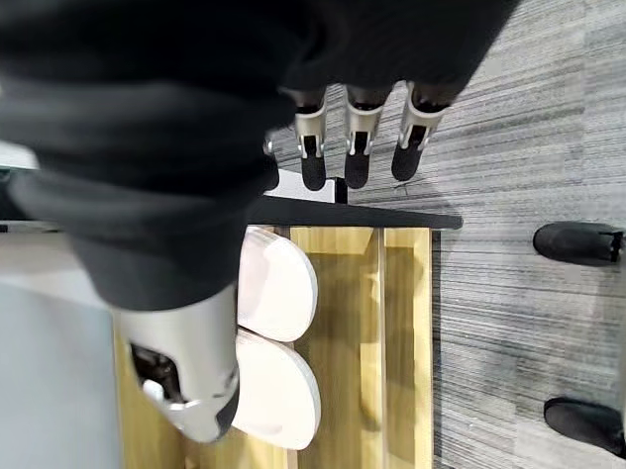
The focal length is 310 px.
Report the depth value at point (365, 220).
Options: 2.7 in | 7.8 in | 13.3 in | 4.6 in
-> 13.3 in
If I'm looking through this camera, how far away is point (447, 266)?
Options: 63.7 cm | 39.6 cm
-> 63.7 cm
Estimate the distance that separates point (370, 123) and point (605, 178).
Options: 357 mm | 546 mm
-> 546 mm
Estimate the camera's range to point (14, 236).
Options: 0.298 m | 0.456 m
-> 0.298 m
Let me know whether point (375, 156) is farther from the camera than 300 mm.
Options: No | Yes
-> Yes
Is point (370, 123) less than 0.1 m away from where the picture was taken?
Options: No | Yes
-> No
